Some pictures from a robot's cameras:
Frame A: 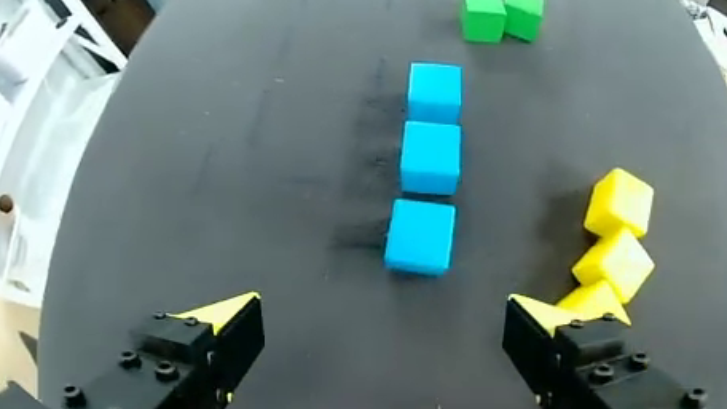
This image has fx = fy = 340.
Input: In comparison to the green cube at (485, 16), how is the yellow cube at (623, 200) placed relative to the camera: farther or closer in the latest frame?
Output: Closer
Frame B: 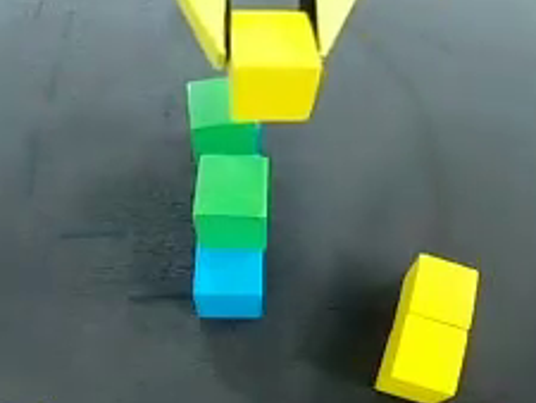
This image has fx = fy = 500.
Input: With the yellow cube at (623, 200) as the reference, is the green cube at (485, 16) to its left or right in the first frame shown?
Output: Left
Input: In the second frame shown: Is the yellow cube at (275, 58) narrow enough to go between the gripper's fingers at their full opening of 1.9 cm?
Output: Nope
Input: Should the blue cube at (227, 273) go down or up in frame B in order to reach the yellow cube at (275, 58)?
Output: Up
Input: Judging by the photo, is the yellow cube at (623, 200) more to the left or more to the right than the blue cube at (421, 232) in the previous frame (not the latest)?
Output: Right
